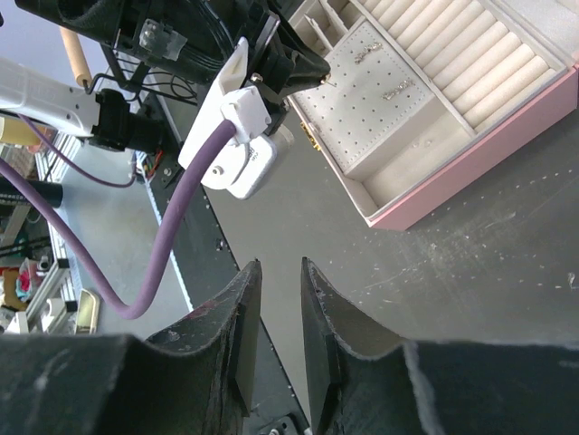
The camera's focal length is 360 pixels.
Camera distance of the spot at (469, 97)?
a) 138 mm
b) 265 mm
b)
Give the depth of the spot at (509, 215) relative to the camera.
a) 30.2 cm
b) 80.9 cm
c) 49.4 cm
a)
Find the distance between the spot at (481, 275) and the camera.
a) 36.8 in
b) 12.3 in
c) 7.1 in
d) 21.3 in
b)
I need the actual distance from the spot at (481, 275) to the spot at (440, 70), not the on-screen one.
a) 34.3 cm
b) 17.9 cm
b)
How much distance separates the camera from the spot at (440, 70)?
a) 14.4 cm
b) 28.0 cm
b)
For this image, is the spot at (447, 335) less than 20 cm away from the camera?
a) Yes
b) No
b)
